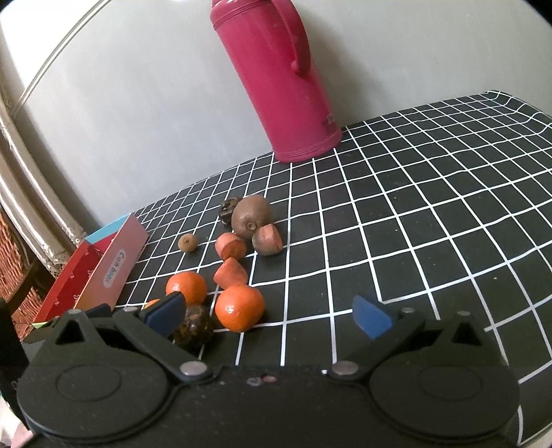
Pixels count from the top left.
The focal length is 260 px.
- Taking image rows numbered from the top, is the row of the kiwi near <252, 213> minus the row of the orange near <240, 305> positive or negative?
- Negative
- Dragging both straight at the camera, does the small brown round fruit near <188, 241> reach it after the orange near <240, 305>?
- Yes
